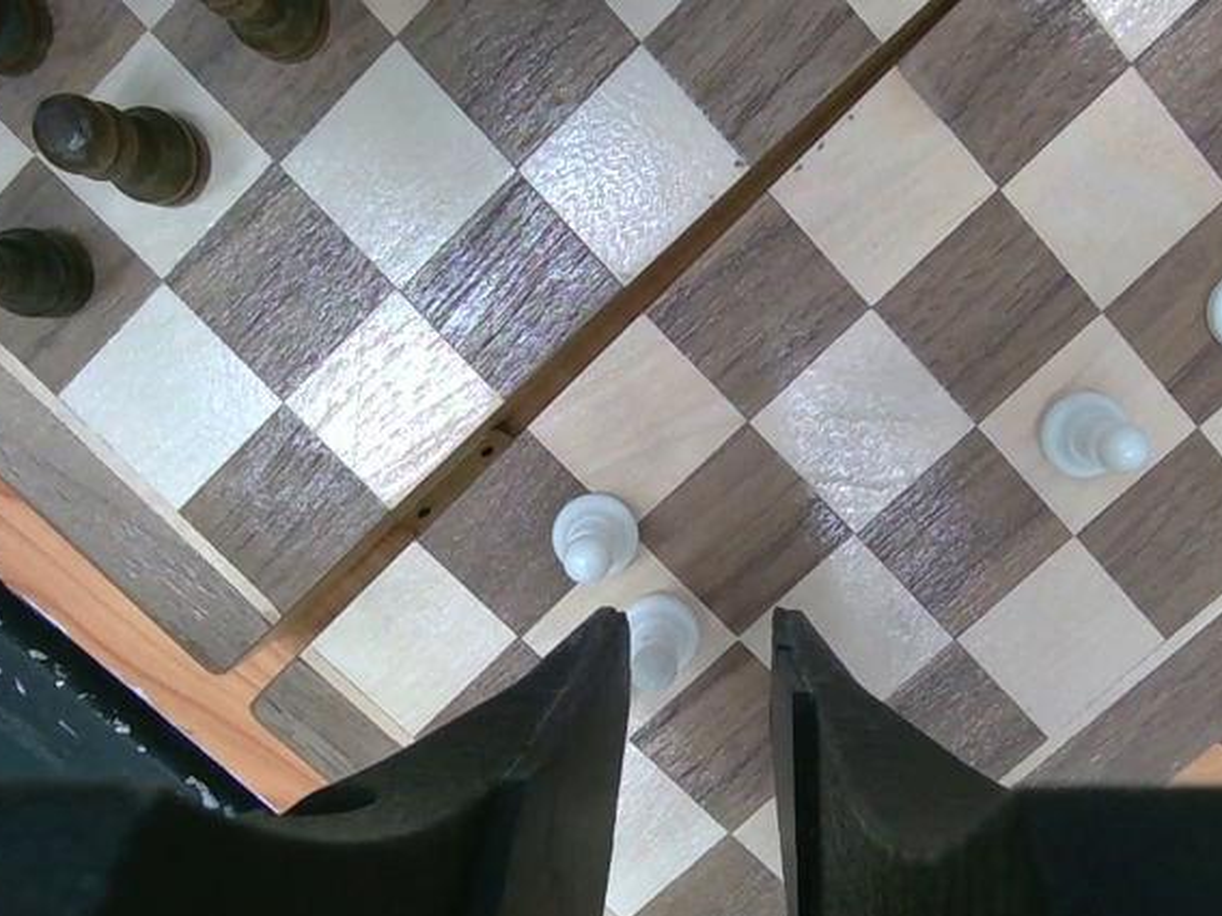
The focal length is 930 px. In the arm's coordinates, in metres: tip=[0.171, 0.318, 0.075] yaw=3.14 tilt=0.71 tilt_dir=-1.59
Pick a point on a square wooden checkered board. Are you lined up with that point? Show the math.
Square wooden checkered board: pixel (988, 248)
Where the gripper would land if lowered vertically: (702, 588)
Error right in the image ≈ 0.052 m
Error up in the image ≈ 0.064 m
Image right, in the arm's axes = (cos(yaw), sin(yaw)) = (cos(3.14), sin(3.14)) = (-1.000, 0.002)
Image up, in the arm's axes = (-sin(yaw), cos(yaw)) = (-0.002, -1.000)
Move = error right × image right + error up × image up = 0.052 × (-1.000, 0.002) + 0.064 × (-0.002, -1.000) = (-0.052, -0.064) m
New position = tip + move = (0.171, 0.318) + (-0.052, -0.064) = (0.119, 0.254) m
Distance to move = √((-0.052)² + (-0.064)²) = 0.082 m
Lined up (within 0.02 m)? 0.082 ≥ 0.02, so no
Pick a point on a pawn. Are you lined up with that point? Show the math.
Pawn: pixel (130, 149)
Where the gripper would land if lowered vertically: (702, 588)
Error right in the image ≈ -0.089 m
Error up in the image ≈ 0.077 m
Image right, in the arm's axes = (cos(yaw), sin(yaw)) = (cos(3.14), sin(3.14)) = (-1.000, 0.002)
Image up, in the arm's axes = (-sin(yaw), cos(yaw)) = (-0.002, -1.000)
Move = error right × image right + error up × image up = -0.089 × (-1.000, 0.002) + 0.077 × (-0.002, -1.000) = (0.089, -0.077) m
New position = tip + move = (0.171, 0.318) + (0.089, -0.077) = (0.260, 0.241) m
Distance to move = √(0.089² + (-0.077)²) = 0.118 m
Lined up (within 0.02 m)? 0.118 ≥ 0.02, so no
